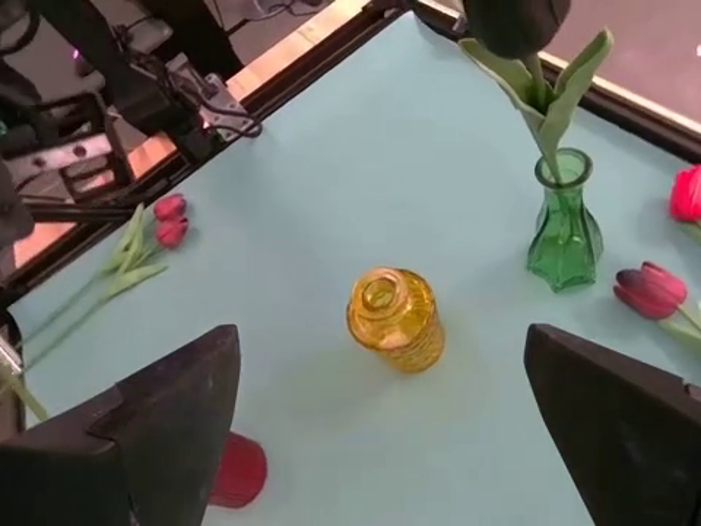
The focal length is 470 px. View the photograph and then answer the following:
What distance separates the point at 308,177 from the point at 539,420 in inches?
15.04

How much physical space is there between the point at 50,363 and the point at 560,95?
2.121ft

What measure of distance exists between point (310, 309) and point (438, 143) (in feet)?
0.791

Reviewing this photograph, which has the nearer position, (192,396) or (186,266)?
(192,396)

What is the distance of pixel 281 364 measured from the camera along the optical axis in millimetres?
475

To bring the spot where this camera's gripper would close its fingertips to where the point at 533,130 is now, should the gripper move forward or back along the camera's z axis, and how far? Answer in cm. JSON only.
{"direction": "forward", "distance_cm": 13.9}

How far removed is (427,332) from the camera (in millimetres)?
374

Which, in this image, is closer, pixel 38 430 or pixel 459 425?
pixel 38 430

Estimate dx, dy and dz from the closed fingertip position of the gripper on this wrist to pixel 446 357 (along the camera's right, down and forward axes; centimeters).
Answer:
(7.4, 6.5, 31.0)

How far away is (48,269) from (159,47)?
18.51 inches

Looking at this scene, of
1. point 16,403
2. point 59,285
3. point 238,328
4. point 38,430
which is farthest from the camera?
point 59,285

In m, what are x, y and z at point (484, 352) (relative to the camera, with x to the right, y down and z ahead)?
(0.115, 0.078, 0.410)

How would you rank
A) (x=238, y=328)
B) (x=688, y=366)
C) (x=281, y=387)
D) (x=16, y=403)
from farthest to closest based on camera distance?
(x=16, y=403), (x=238, y=328), (x=281, y=387), (x=688, y=366)

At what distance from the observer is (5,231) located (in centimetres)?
20.8

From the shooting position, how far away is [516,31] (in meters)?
0.158

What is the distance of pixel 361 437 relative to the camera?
1.342ft

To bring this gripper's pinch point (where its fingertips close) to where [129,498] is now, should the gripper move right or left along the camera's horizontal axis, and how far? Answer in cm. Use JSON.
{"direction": "left", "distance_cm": 3.8}

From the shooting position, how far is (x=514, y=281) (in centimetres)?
43.2

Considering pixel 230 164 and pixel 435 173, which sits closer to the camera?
pixel 435 173

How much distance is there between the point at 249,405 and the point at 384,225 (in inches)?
9.16

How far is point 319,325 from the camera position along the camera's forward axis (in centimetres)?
48.3

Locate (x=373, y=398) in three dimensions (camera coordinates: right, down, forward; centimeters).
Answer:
(2.0, 12.1, 42.4)

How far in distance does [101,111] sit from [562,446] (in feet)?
0.810

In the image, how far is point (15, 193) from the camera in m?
0.214

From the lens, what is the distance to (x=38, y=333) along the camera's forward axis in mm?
635

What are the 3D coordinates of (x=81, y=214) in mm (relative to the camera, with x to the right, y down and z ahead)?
(-370, -67, 643)

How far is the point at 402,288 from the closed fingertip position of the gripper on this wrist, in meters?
0.250
